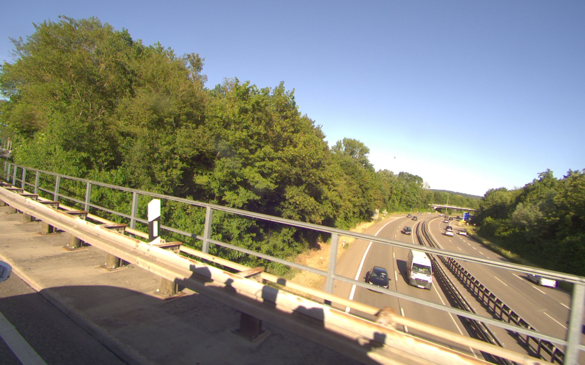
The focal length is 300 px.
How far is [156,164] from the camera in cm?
1532

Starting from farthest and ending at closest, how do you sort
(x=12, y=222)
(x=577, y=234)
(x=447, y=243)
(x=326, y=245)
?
(x=447, y=243), (x=577, y=234), (x=326, y=245), (x=12, y=222)

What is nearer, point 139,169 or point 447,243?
point 139,169

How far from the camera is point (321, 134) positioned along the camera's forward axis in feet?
131

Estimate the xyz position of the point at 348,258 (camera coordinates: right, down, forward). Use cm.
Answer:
(658, 786, 3620)

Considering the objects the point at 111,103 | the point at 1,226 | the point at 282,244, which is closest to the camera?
the point at 1,226

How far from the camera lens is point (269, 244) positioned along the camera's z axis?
85.0 ft

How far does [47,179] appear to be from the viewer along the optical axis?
15.2 m

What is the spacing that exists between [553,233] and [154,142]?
66325 millimetres

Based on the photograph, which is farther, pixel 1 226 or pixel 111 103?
pixel 111 103

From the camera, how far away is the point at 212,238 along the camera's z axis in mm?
14938

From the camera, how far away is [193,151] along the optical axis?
17.5 metres

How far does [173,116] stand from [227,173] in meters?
4.55

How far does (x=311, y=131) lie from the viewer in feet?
116

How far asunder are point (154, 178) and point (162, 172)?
103 centimetres

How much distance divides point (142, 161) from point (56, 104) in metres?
5.85

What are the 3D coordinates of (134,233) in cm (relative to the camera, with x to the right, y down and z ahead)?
(-747, 195, 1410)

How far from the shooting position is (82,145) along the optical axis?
1510 centimetres

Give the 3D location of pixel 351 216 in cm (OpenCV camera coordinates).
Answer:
(1171, 504, 6144)

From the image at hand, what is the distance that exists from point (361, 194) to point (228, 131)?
189 feet

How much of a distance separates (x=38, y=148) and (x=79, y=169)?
17.0ft

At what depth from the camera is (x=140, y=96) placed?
17.1m

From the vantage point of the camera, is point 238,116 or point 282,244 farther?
point 282,244
